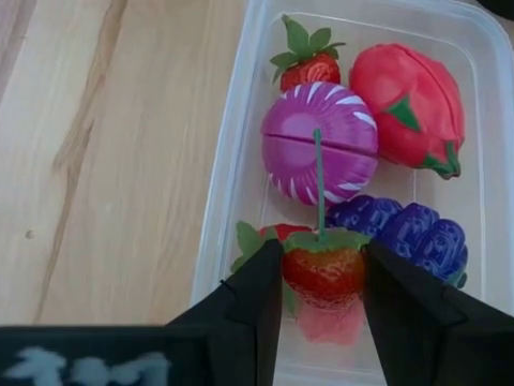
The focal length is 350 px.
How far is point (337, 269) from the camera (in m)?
0.095
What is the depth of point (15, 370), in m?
0.036
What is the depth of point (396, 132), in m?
0.157
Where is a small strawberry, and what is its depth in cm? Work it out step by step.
Position in the image: (305, 64)
Endpoints: (283, 53), (339, 68)
Apparent span = sqrt((339 - 283)**2 + (68 - 53)**2) = 58 px
Actual span ~ 2.8 cm
Depth = focal length * actual span / apparent span = 350 * 2.8 / 58 = 16.9 cm
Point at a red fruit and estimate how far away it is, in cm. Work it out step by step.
Position in the image: (404, 84)
Endpoints: (384, 44), (446, 179)
Apparent span = sqrt((446 - 384)**2 + (179 - 44)**2) = 149 px
Actual span ~ 7.1 cm
Depth = focal length * actual span / apparent span = 350 * 7.1 / 149 = 16.7 cm
